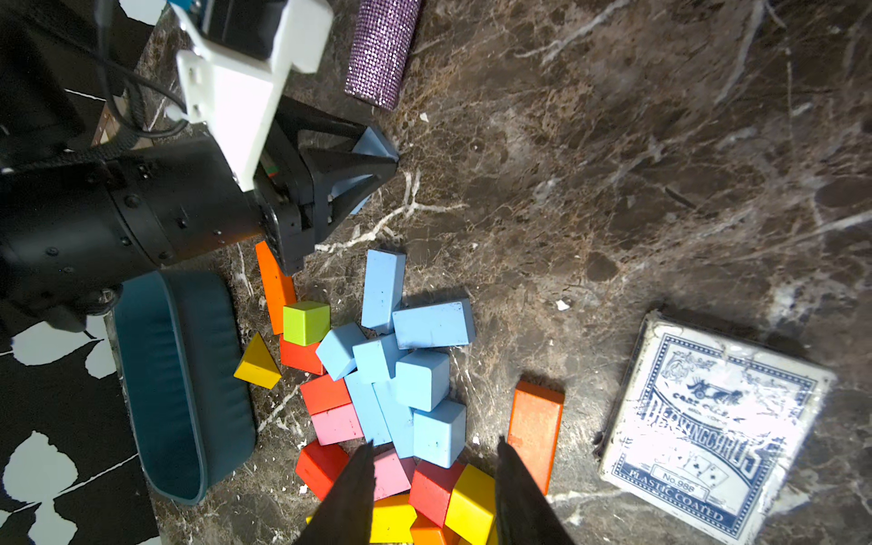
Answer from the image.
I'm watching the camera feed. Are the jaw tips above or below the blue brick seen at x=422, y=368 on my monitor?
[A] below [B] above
A
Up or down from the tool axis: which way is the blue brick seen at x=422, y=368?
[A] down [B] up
A
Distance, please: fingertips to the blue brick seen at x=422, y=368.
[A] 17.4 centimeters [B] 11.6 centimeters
B
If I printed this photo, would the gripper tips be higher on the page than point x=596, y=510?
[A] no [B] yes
B
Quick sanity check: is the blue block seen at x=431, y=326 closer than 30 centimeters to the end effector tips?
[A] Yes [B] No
A
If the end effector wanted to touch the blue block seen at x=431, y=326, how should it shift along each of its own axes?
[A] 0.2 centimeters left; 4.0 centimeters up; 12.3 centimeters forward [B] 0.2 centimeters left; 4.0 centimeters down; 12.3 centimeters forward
B
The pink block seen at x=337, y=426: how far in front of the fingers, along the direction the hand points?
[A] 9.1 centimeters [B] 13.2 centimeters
B
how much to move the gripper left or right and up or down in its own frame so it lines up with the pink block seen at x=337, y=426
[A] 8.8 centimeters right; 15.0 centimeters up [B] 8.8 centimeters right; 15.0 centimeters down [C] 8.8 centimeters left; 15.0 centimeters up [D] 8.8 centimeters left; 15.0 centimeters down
D
